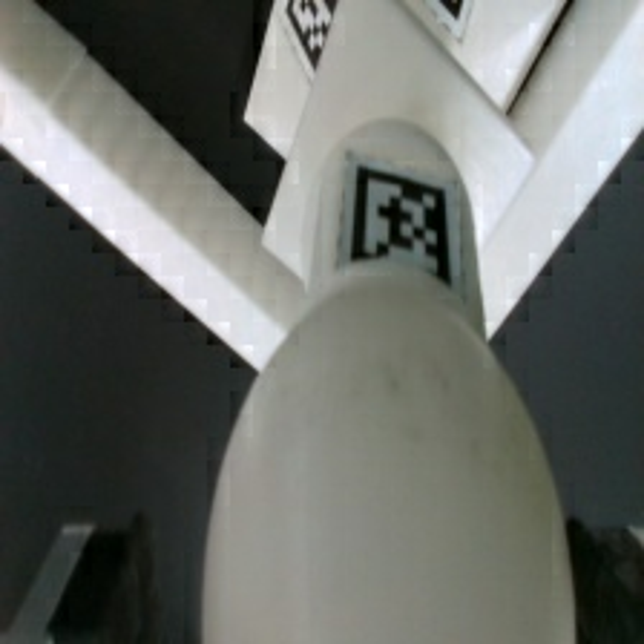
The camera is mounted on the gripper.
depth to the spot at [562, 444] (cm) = 24.6
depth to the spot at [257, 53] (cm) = 18.2
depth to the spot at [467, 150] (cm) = 12.5
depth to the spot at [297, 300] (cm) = 20.8
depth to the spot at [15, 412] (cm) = 29.3
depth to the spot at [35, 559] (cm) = 36.4
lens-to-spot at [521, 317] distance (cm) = 21.7
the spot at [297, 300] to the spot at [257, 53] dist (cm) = 6.3
